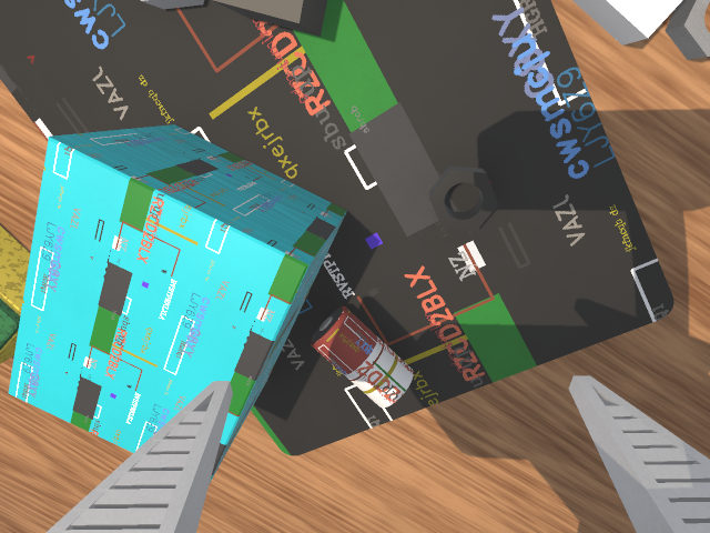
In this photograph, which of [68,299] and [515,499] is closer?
[68,299]

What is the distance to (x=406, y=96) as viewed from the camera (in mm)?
188

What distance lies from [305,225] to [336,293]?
2.63 inches

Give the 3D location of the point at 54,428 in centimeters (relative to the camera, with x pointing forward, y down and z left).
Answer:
(29.9, 11.2, 20.8)

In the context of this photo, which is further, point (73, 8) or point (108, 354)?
point (73, 8)

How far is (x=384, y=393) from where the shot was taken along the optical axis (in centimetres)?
21.4

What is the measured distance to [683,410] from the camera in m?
0.224

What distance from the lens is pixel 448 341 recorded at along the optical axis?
0.227 metres

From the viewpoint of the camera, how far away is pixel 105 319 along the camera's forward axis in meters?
0.159

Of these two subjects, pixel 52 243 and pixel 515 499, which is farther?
pixel 515 499

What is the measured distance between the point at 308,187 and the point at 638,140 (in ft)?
0.478

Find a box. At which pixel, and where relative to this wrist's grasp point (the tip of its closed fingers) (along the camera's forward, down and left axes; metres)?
[160, 280], offset (0.038, -0.026, 0.079)

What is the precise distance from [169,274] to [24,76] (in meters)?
0.149

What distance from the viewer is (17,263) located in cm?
23.8

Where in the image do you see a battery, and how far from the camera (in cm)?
[362, 358], 21.0 cm

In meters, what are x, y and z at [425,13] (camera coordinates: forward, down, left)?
(0.176, -0.103, -0.029)

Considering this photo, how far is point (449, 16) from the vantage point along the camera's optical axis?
175 millimetres

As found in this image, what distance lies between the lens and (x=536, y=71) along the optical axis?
0.582 feet

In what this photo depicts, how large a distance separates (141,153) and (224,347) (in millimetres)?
77
